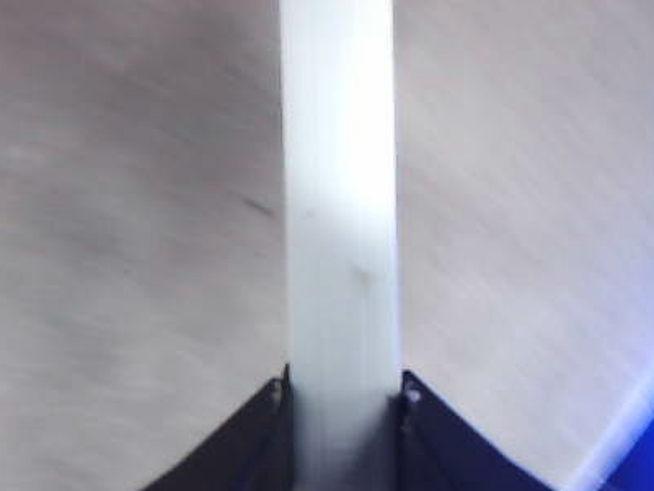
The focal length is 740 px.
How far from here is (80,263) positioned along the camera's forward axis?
0.288 m

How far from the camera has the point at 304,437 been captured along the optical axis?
0.380 ft

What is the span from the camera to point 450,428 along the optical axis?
0.106m

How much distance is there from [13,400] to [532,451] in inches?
7.69

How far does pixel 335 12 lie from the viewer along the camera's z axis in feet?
0.365

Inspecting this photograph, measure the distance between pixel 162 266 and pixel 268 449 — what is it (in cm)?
18.8

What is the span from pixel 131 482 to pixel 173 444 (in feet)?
0.072

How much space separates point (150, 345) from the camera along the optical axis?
281 millimetres

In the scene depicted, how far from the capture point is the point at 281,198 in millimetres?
275

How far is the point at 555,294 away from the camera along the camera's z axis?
0.257m

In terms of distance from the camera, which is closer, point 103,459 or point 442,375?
point 442,375

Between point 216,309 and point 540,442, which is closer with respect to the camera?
point 540,442

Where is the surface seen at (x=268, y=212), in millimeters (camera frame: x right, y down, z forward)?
(-22, -12, 276)

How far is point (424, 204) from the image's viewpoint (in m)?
0.266

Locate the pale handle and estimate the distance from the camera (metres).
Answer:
(341, 216), 0.112 metres

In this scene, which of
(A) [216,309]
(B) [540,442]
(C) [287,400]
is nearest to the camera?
(C) [287,400]

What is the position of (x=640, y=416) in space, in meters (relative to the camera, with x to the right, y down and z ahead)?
(0.106, 0.058, 0.250)

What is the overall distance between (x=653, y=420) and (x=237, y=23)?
0.673 ft
